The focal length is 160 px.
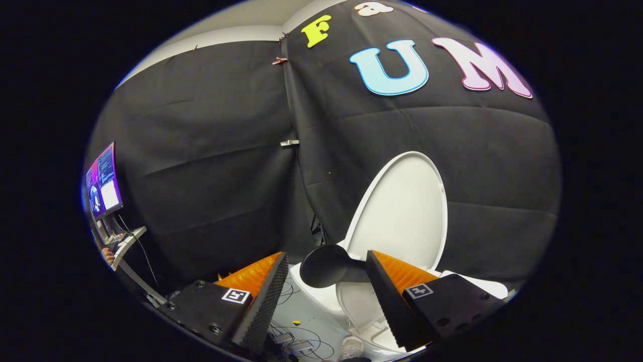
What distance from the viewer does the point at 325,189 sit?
1059 millimetres

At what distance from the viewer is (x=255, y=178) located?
0.914 meters

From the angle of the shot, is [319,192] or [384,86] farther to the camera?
[319,192]

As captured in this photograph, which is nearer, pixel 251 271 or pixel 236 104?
pixel 251 271

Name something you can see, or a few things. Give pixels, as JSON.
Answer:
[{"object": "shelf", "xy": [128, 242]}, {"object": "monitor", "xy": [103, 181]}, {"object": "white toilet lid", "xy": [402, 211]}]

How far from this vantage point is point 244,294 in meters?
0.060

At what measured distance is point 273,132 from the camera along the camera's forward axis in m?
0.951

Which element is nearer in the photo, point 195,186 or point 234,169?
point 195,186

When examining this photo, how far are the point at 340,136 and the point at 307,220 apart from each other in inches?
29.03

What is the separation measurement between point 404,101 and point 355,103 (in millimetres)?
260

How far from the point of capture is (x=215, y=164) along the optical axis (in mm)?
741

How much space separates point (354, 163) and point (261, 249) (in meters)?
0.884

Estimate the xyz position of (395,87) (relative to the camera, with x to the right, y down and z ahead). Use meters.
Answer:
(0.286, -0.475, 0.514)

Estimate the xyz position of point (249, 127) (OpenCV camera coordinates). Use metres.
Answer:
(-0.454, -0.408, 0.841)

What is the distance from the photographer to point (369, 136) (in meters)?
0.715

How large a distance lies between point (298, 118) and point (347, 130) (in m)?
0.397

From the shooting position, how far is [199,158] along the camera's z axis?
67.6 centimetres

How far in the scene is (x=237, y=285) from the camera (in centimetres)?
7.4
